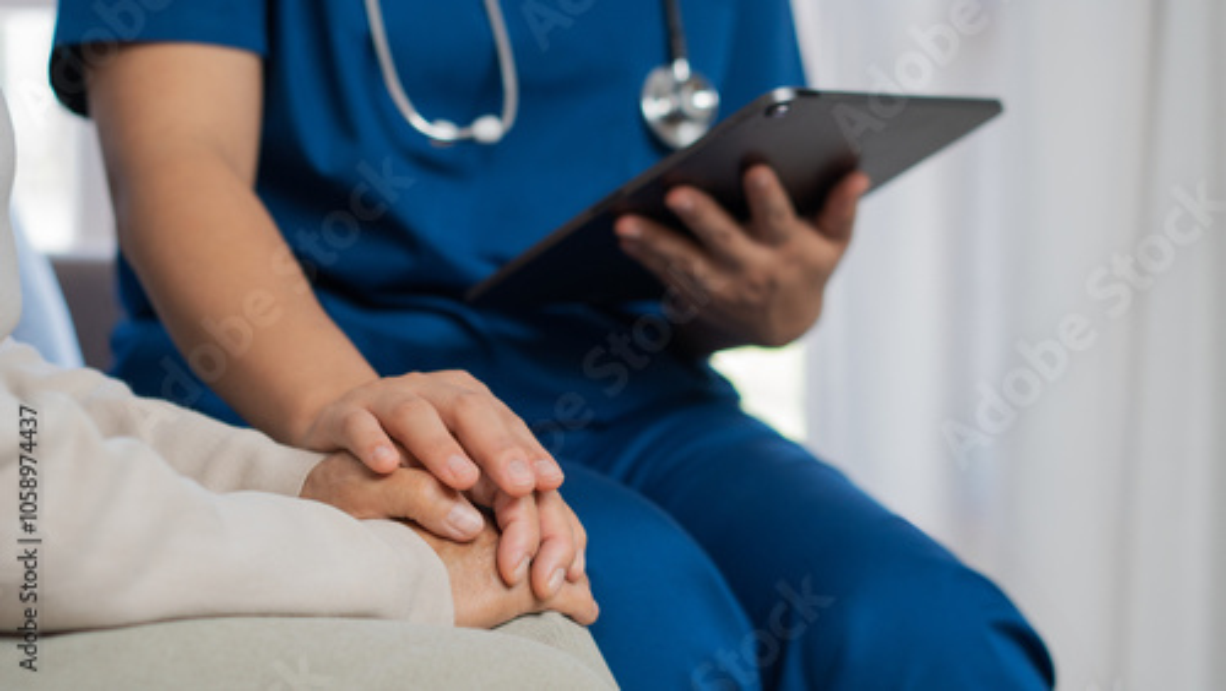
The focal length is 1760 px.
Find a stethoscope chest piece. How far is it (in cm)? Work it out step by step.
Pixel: (677, 104)
Opposite edges: (668, 64), (687, 145)
Size in the image = √((687 - 668)² + (145 - 64)²) = 83 px
True size ≈ 4.5 cm
Depth = focal length · true size / size in the image = 1760 · 4.5 / 83 = 95.4 cm
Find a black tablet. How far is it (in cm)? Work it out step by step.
Pixel: (719, 167)
Opposite edges: (469, 295), (989, 99)
Size in the image = √((989 - 469)² + (295 - 99)²) = 556 px
True size ≈ 25.2 cm
Depth = focal length · true size / size in the image = 1760 · 25.2 / 556 = 79.8 cm
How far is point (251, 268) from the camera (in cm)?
75.6
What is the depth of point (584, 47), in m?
0.92
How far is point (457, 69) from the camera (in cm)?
89.2
